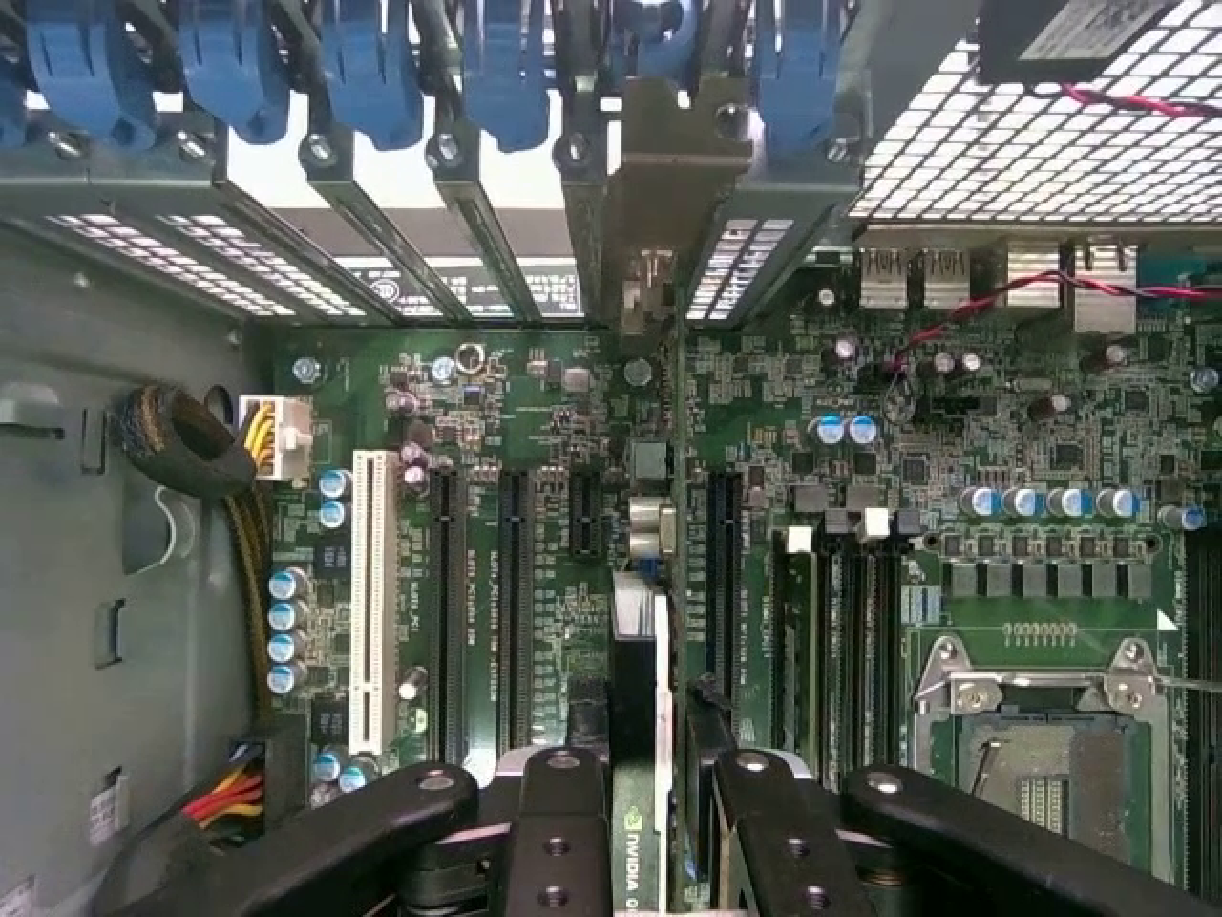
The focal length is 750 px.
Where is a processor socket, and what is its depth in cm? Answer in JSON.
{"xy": [1041, 736], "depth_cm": 22.1}
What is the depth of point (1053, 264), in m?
0.198
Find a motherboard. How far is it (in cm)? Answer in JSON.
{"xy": [917, 533], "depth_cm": 20.4}
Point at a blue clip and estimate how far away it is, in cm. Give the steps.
Position in the image: (506, 77)
Edges: (463, 76), (547, 76)
Apparent size = 547 - 463 = 84 px
Actual size ≈ 1.2 cm
Depth = focal length × actual size / apparent size = 750 × 1.2 / 84 = 10.7 cm
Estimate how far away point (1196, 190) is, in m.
0.168
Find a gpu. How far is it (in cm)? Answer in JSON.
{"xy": [644, 631], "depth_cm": 13.3}
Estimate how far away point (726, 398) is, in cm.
22.6
